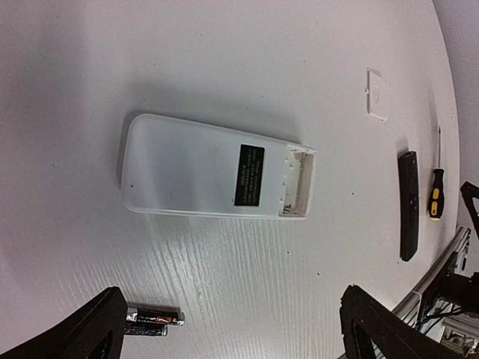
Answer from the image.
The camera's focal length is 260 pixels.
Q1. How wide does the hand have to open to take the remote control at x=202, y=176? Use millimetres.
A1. around 52 millimeters

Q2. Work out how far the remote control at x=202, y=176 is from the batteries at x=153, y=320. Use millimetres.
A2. around 100 millimeters

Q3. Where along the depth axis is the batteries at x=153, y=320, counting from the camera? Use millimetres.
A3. around 143 millimeters

